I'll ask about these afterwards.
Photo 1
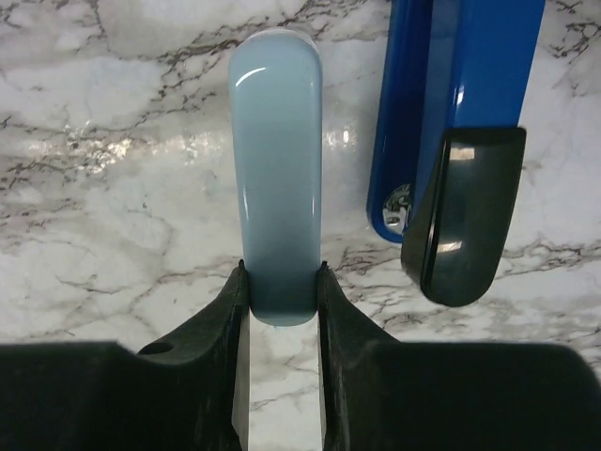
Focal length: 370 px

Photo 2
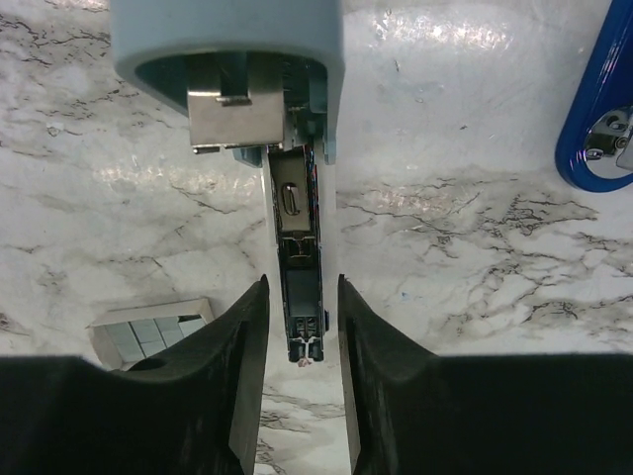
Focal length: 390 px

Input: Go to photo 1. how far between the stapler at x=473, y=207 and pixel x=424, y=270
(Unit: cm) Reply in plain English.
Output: Estimated: 2.6 cm.
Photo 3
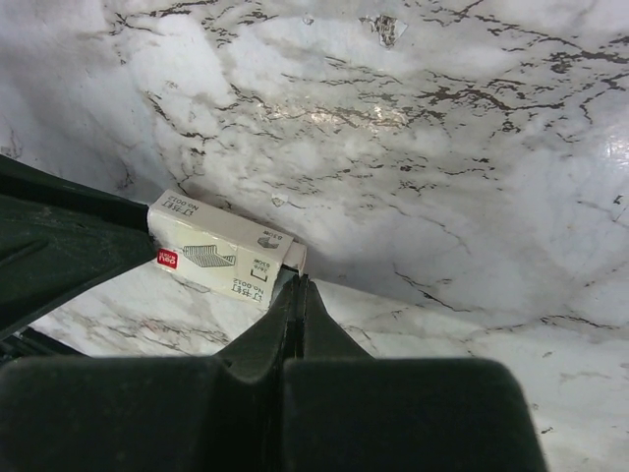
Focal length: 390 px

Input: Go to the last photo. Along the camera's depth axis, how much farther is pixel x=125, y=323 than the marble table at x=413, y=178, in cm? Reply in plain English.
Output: It's 15.0 cm deeper.
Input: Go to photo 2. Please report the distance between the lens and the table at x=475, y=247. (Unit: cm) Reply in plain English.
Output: 17.6 cm from the camera.
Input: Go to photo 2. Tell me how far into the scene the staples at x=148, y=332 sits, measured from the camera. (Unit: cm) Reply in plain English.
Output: The depth is 19.2 cm.
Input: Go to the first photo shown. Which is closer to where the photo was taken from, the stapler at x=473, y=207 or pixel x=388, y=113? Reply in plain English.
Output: The stapler at x=473, y=207 sits closer.
